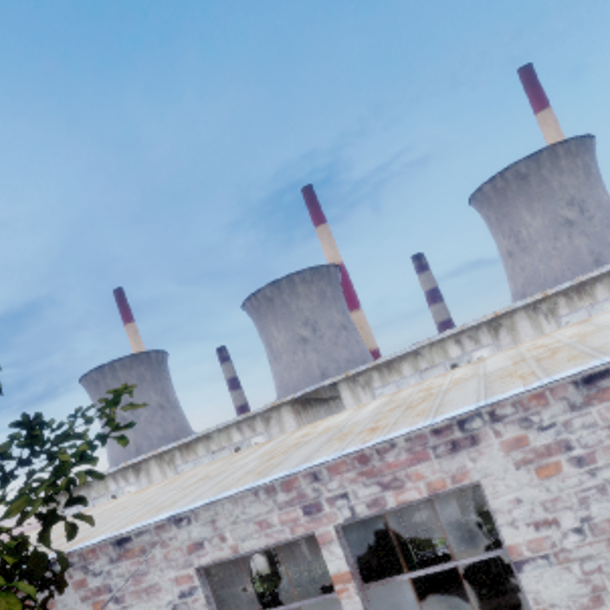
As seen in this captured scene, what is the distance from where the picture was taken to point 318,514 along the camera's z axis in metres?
7.45

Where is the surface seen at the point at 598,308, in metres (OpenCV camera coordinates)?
(17.69, 0.74, 42.84)

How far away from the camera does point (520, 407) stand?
22.9ft

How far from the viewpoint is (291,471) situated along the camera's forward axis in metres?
7.46

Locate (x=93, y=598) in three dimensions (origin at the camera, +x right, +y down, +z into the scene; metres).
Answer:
(-2.94, 4.12, 8.19)

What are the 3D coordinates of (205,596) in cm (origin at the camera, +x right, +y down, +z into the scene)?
(-128, 379, 775)

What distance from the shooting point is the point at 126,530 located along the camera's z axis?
26.3 feet

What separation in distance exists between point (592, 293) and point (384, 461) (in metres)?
23.1

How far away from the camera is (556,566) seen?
21.9 ft

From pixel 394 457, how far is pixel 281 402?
79.0 ft

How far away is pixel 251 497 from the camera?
771cm

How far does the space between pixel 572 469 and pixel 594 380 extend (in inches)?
36.1

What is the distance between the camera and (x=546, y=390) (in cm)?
694

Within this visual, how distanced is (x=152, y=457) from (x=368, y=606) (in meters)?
27.4

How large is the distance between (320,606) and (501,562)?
531 centimetres

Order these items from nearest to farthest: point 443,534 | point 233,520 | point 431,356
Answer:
point 233,520 < point 443,534 < point 431,356

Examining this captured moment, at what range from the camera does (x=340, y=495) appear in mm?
7398

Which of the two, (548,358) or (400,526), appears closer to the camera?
(548,358)

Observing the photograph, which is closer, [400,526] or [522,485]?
[522,485]

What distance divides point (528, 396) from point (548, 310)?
22532 mm

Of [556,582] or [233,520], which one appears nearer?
[556,582]

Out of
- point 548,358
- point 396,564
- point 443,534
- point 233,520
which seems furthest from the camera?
point 443,534

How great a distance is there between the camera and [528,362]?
30.0 feet
